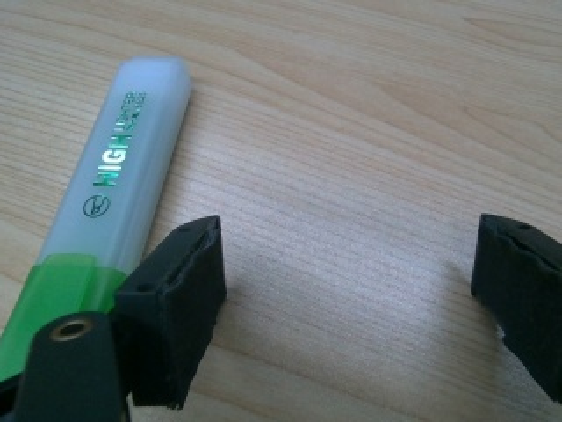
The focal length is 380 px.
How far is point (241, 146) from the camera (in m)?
0.131
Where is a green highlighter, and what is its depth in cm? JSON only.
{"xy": [95, 243], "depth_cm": 9.8}
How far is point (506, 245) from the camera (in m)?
0.076
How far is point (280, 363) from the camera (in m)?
0.097
